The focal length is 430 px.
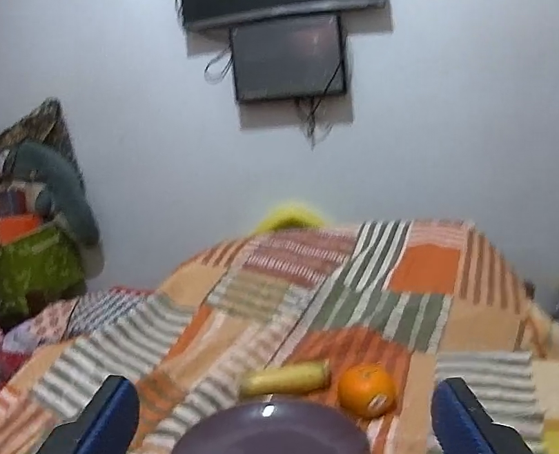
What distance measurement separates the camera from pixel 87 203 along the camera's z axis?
167.7cm

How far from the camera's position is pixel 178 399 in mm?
494

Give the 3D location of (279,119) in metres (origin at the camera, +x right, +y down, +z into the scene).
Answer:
(-0.002, -0.390, 1.506)

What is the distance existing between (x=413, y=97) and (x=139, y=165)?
1.08 meters

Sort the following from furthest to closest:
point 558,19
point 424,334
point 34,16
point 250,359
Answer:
point 34,16 > point 558,19 > point 424,334 > point 250,359

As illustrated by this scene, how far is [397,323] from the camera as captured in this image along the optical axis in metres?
0.59

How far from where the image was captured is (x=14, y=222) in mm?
1434

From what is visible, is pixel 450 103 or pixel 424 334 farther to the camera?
pixel 450 103

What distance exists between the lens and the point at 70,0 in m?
1.52

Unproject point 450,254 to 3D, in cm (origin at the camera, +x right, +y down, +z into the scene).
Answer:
(32.1, 4.7, 75.7)

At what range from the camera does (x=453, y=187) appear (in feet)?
4.72

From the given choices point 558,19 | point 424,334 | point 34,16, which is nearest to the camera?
point 424,334

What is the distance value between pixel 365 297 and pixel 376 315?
70 mm

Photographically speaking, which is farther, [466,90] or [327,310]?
[466,90]

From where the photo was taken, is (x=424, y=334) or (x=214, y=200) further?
(x=214, y=200)

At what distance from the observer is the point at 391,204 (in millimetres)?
1506

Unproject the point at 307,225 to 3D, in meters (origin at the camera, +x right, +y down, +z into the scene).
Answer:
(0.102, -0.007, 1.560)

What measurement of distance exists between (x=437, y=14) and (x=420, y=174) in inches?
23.16

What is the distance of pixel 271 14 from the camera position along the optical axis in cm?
134.4

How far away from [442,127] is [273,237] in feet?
2.87

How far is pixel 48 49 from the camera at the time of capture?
159.9 cm

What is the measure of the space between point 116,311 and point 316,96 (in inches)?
37.03

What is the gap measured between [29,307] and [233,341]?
3.080ft
